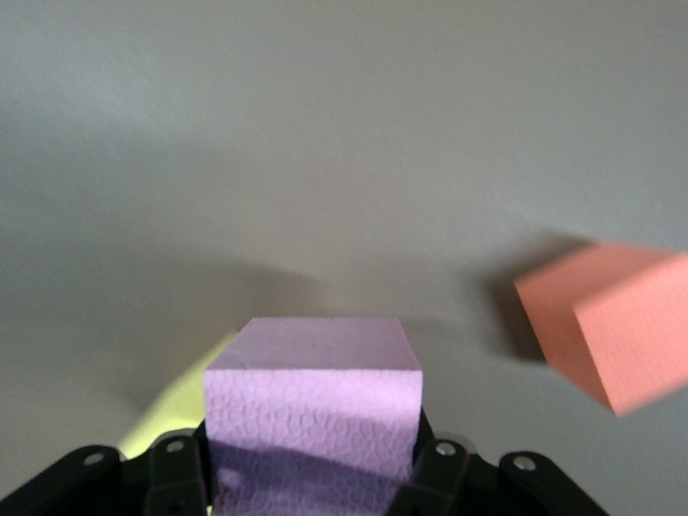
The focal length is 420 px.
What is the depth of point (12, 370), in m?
0.24
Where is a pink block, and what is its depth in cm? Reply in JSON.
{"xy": [605, 306], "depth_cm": 19.2}
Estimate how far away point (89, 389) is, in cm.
24.9
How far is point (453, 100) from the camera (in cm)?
23.3
